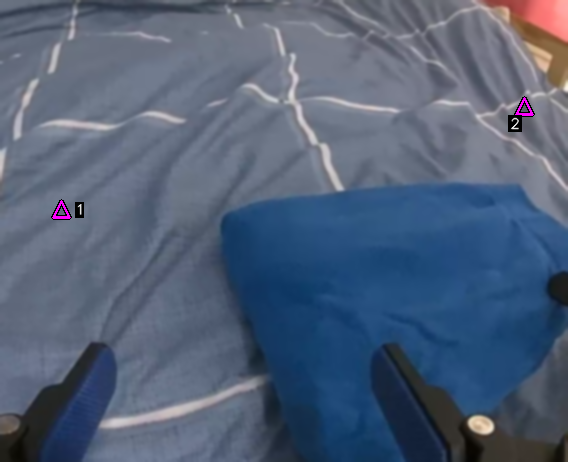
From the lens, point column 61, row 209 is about 25.0cm away.
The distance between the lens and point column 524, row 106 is 56.9cm.
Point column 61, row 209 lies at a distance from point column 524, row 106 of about 71.5cm.
